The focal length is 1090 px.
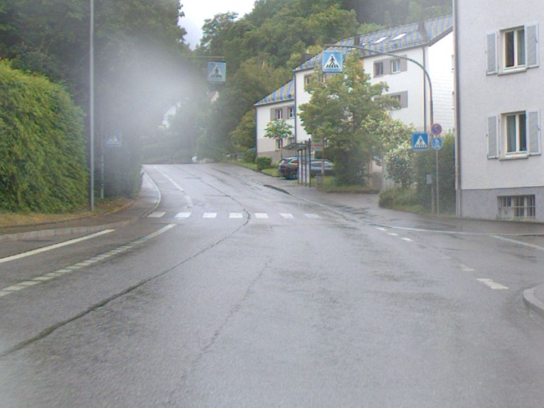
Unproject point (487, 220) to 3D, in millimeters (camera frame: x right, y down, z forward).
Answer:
(7091, 522, 35409)

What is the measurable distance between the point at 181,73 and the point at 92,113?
12.4 ft

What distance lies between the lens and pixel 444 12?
38.0 metres

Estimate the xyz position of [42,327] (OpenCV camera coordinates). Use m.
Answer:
(-2.24, 1.15, 11.12)

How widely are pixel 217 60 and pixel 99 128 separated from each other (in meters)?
5.44

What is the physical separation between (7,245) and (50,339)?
14427 mm

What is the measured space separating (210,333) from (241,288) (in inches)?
159

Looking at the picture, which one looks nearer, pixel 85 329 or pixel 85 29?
pixel 85 329

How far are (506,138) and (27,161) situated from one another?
15.4m

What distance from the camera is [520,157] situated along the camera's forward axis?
3553 centimetres

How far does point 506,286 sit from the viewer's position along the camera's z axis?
1498 centimetres

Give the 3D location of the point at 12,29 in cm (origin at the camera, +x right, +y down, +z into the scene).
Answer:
(-919, -598, 4014)

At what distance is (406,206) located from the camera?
1738 inches

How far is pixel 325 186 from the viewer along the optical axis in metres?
67.6

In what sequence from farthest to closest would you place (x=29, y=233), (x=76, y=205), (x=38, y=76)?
(x=38, y=76) > (x=76, y=205) > (x=29, y=233)

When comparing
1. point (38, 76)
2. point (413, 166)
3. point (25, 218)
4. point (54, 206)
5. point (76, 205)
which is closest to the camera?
point (25, 218)

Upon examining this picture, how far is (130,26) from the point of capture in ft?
132

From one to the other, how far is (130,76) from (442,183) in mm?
12842

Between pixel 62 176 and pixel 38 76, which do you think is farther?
pixel 38 76

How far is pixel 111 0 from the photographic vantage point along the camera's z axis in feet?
134

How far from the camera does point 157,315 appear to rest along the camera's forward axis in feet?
39.4

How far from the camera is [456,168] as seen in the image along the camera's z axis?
125 feet
